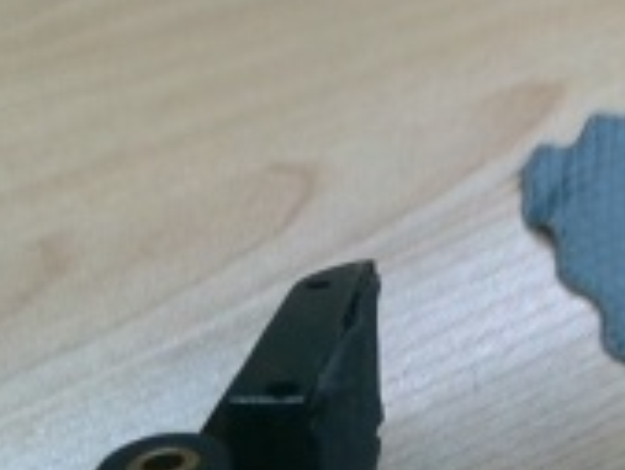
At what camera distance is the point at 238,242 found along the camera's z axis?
0.139m

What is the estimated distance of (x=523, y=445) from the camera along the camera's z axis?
0.381 ft

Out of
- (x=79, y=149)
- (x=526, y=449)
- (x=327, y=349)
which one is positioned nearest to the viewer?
(x=327, y=349)

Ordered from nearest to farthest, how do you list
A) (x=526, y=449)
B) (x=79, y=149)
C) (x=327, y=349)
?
(x=327, y=349)
(x=526, y=449)
(x=79, y=149)

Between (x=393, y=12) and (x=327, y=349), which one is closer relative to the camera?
(x=327, y=349)

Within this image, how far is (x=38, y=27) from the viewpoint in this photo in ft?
0.545

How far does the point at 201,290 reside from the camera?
134 millimetres

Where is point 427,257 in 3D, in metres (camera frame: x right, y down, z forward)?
(0.019, 0.004, 0.134)

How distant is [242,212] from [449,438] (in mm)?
52

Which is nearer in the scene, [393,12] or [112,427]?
[112,427]

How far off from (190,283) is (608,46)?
0.094 meters

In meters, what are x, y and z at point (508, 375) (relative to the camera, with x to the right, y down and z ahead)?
(0.031, 0.022, 0.122)

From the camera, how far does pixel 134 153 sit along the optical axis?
149 mm

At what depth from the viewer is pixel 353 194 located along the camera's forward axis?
0.142m

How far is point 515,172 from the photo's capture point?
0.467ft

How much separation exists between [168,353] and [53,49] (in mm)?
68

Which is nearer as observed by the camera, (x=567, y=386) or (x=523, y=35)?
(x=567, y=386)

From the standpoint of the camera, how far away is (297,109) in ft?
0.500

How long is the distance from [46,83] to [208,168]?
36 mm

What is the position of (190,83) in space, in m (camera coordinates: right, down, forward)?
(-0.022, -0.028, 0.157)

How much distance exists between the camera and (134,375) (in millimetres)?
127

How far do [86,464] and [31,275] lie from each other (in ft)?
0.110
